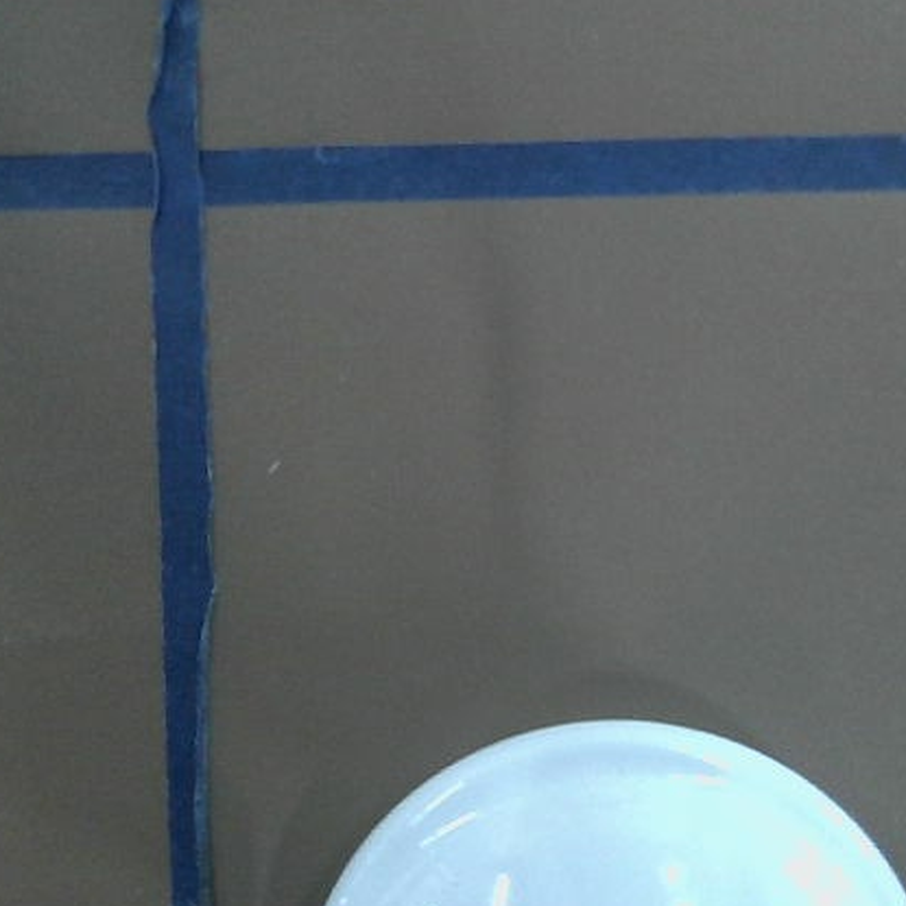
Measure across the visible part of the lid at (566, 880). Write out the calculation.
Physical size ≈ 9.8 cm
Edge pixels: (339, 880), (898, 880)
Size in the image = 898 - 339 = 559 px
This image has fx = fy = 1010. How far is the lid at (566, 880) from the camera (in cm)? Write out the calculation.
Depth = focal length × physical size / size in the image = 1010 × 9.8 / 559 = 17.7 cm
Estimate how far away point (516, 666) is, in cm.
18.3
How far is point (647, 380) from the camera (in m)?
0.180
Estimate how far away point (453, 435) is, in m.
0.181
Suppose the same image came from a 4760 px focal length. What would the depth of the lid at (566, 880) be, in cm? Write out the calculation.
Depth = focal length × physical size / size in the image = 4760 × 9.8 / 559 = 83.4 cm
